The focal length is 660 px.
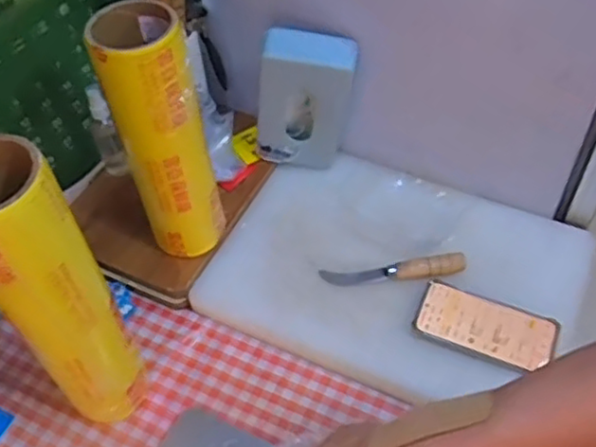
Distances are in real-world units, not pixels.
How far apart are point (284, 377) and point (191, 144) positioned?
0.286 metres

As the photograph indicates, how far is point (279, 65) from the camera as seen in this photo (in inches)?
30.24

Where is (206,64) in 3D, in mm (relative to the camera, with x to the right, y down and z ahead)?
(-127, -219, 914)

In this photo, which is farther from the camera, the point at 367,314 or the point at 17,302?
the point at 367,314

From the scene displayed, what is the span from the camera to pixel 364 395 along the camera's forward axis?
736mm

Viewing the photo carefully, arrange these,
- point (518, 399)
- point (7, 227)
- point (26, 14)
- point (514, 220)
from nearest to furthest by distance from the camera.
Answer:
1. point (518, 399)
2. point (7, 227)
3. point (26, 14)
4. point (514, 220)

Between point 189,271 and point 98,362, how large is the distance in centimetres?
19.7

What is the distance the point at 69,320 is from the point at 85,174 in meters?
0.357

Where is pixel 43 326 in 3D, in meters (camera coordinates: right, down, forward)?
(-0.222, 0.090, 0.580)

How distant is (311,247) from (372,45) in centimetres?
26.2

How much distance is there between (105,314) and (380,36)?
17.86 inches

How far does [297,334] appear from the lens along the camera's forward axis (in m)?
0.767

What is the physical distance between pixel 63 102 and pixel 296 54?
0.998 feet

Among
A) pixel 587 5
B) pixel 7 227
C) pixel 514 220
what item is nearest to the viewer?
pixel 7 227

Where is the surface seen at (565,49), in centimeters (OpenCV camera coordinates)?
(29.0, -18.9, 71.1)

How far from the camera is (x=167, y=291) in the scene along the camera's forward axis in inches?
31.87

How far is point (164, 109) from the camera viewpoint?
642 mm

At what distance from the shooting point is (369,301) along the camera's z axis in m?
0.768

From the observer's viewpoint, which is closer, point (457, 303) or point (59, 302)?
point (59, 302)

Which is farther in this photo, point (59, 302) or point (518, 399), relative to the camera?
point (59, 302)

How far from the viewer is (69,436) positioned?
733mm

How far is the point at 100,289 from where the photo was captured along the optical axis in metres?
0.615

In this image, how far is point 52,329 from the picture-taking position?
1.927 ft
